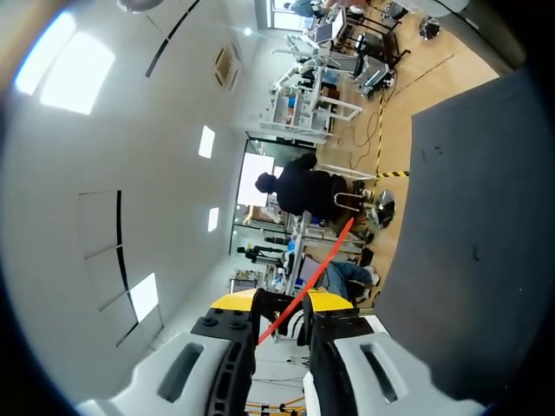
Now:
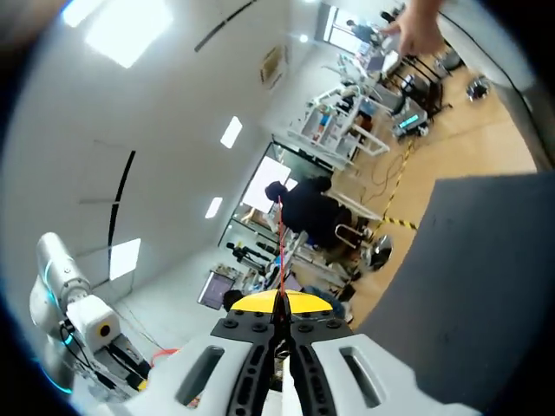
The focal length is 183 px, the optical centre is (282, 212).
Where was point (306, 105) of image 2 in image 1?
[269, 93]
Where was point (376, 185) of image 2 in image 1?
[360, 146]
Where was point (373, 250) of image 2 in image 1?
[377, 208]
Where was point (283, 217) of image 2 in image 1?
[280, 205]
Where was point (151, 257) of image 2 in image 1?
[170, 287]
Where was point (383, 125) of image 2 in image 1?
[349, 88]
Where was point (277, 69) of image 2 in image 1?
[232, 68]
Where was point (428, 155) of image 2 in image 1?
[401, 103]
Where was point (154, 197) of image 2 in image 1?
[154, 228]
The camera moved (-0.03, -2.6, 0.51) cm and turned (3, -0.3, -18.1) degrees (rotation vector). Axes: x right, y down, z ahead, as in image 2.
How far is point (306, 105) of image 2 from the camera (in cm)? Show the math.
Match in image 1: (269, 93)
Lens distortion: too large to triangulate
Depth ~ 406.5 cm
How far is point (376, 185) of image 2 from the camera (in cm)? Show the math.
Match in image 1: (360, 146)
Lens distortion: too large to triangulate
Depth ~ 230.5 cm
